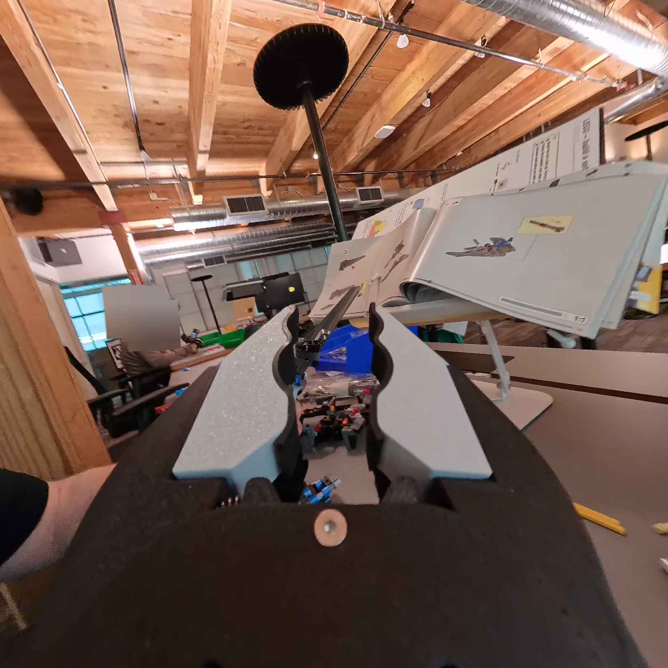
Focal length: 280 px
> What is the depth value of the spot at (65, 225)?
[A] 2.52 metres
[B] 4.19 metres
[C] 6.98 metres
[D] 11.62 metres
[B] 4.19 metres
> So how far is the spot at (68, 463) from the spot at (398, 4)?
[A] 9.26 metres
[B] 6.24 metres
[C] 4.20 metres
[D] 2.83 metres
[C] 4.20 metres
> Need depth of the spot at (68, 463) from the camera.
[A] 0.57 metres
[B] 1.23 metres
[A] 0.57 metres
> Which is nearer to the camera, would you say: the spot at (49, 465) or the spot at (82, 34)?
[A] the spot at (49, 465)
[B] the spot at (82, 34)
[A] the spot at (49, 465)
> How far is the spot at (258, 367) from where the picture was taken?
[A] 0.09 metres
[B] 0.16 metres
[A] 0.09 metres
